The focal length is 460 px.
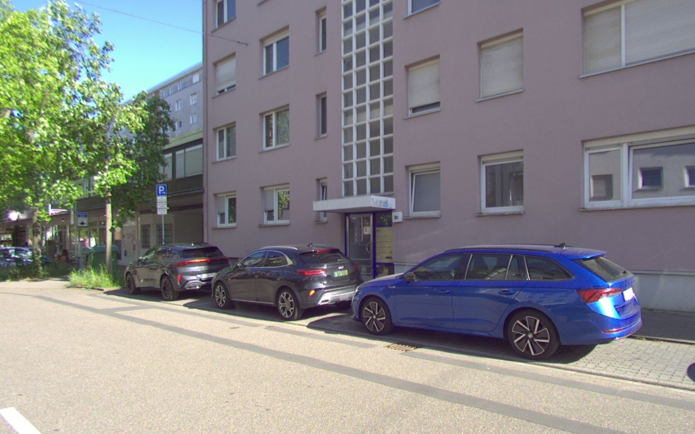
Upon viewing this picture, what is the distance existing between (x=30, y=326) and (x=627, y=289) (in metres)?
10.3

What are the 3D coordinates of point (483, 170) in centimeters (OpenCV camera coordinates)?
(340, -114, 1138)

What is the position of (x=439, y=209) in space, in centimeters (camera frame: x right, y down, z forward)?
(248, -20, 1230)

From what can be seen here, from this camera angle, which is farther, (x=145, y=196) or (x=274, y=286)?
(x=145, y=196)

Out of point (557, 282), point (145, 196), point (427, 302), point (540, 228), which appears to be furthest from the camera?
point (145, 196)

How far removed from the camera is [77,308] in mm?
11935

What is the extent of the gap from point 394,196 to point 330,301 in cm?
471

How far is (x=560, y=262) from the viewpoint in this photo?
576 cm

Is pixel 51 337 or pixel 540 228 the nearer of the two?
pixel 51 337

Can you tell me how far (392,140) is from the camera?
13.4 metres

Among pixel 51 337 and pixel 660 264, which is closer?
pixel 51 337

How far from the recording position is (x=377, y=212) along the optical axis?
13.7m

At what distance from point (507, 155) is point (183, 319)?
8.23 metres

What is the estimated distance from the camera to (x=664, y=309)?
27.6 ft

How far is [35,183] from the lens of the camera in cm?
2147

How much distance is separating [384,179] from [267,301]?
17.9 feet

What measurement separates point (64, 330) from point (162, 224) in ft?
69.6

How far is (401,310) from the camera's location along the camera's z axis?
730 centimetres

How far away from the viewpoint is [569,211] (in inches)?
383

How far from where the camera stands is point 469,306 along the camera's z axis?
647 centimetres

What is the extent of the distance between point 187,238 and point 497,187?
21.8 metres

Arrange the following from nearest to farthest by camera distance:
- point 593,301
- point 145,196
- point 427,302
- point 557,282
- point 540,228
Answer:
point 593,301 → point 557,282 → point 427,302 → point 540,228 → point 145,196

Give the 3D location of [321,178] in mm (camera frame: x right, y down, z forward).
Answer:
(-847, -1232, 15213)
